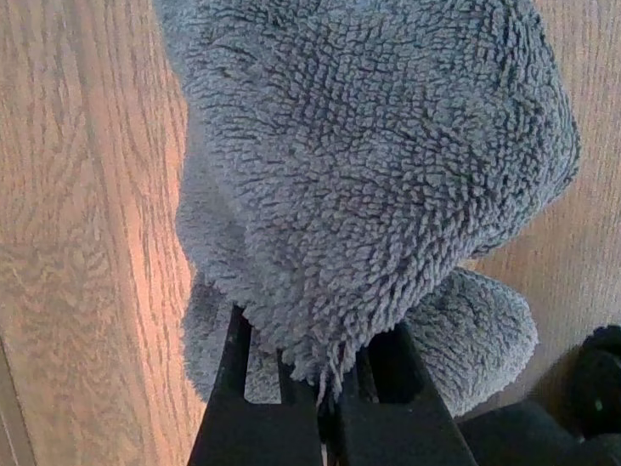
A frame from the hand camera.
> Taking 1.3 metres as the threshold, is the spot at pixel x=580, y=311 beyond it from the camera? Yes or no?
no
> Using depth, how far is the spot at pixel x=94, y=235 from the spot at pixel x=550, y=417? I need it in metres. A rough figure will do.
0.46 metres
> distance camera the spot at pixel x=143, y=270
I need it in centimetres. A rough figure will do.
51 centimetres
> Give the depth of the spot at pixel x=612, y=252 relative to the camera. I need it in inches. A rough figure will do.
21 inches
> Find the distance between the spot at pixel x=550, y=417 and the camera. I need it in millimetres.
535 millimetres
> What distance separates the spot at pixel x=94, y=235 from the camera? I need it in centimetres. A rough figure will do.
49 centimetres
